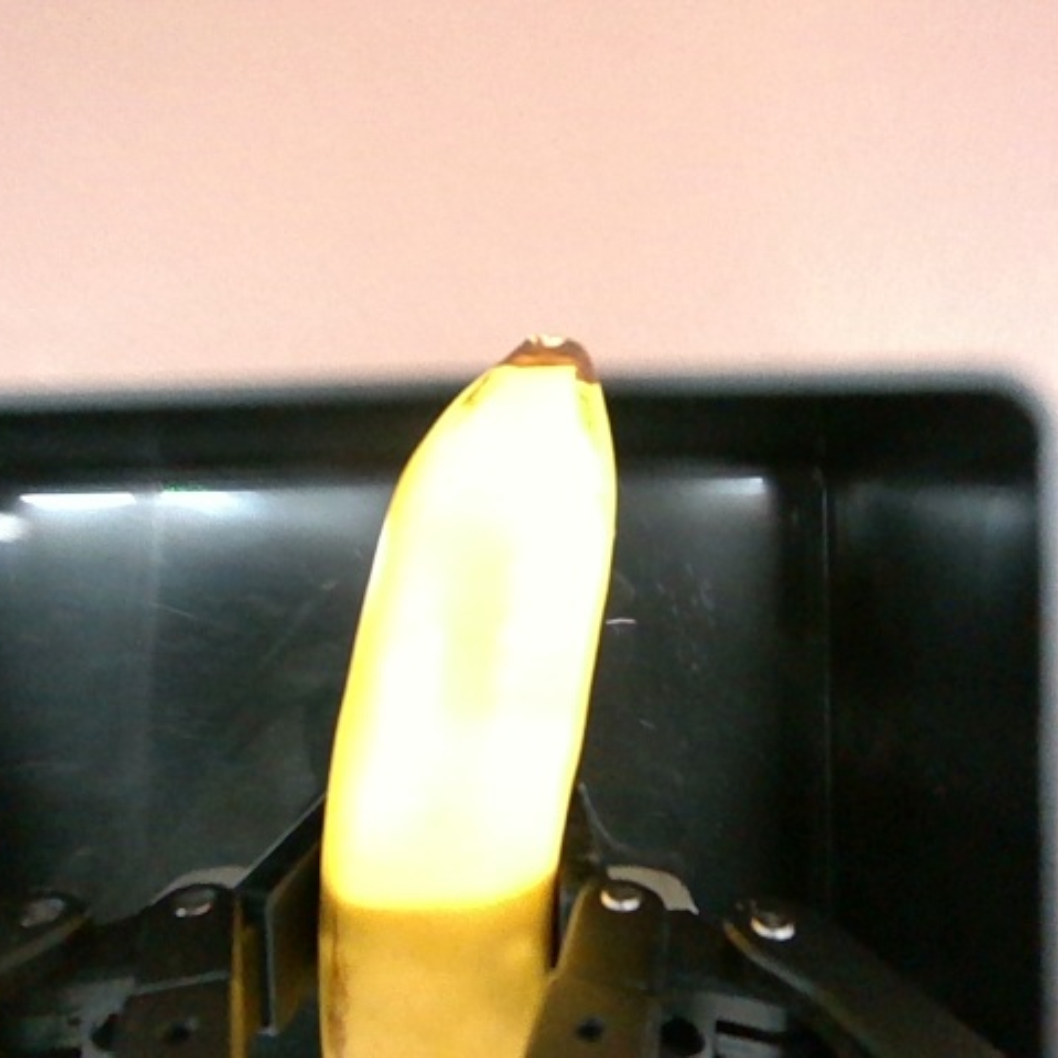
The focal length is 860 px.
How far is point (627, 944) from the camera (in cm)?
10.5
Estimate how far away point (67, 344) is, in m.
0.255
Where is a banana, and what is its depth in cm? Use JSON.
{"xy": [477, 728], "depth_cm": 12.0}
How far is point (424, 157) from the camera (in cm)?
25.0
